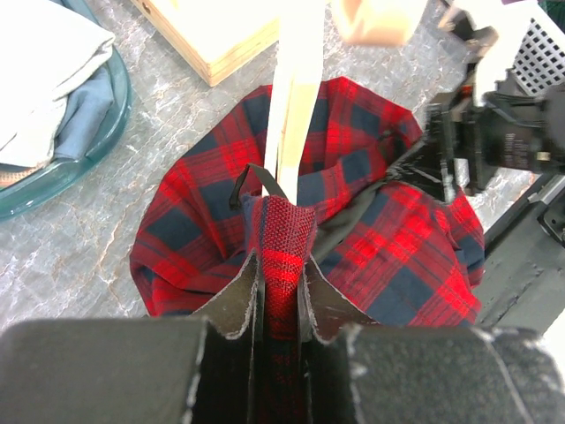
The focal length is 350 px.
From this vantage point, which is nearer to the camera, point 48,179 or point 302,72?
point 302,72

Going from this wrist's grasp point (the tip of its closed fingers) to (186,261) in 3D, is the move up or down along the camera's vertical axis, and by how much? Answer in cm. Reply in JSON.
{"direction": "down", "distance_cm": 3.0}

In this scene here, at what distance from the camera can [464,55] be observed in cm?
47.6

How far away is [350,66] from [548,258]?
13.93 inches

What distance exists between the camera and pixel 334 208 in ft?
1.123

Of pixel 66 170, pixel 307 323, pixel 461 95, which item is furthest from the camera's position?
pixel 66 170

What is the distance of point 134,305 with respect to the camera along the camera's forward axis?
35.9cm

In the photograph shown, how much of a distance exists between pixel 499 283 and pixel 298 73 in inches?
16.25

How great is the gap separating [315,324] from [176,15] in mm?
397

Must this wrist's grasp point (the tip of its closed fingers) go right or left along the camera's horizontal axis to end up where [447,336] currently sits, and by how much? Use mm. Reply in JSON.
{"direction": "right", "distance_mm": 17}

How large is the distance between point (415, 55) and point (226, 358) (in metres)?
0.509

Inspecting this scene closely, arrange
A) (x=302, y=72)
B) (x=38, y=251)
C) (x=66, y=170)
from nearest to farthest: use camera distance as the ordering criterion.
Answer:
(x=302, y=72)
(x=66, y=170)
(x=38, y=251)

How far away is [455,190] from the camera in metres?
0.311

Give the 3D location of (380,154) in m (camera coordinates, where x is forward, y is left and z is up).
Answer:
(0.377, -0.101, 0.064)

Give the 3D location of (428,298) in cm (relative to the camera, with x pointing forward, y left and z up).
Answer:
(34.6, -14.2, -8.5)

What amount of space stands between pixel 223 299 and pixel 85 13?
1.148 feet

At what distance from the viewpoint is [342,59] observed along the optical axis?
1.463 feet

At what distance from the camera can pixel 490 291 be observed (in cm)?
41.9

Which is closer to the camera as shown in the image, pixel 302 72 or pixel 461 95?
pixel 302 72

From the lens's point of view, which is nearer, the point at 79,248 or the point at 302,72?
the point at 302,72

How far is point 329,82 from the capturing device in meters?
0.420

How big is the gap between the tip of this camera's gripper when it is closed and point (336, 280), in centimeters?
19.4

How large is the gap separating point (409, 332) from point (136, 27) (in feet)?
1.597

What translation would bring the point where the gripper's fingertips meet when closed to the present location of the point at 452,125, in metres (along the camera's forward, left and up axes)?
(0.118, -0.130, 0.087)

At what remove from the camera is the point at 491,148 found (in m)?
0.274

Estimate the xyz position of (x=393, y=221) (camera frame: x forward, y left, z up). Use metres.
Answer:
(0.354, -0.109, -0.008)

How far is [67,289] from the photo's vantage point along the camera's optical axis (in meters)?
0.353
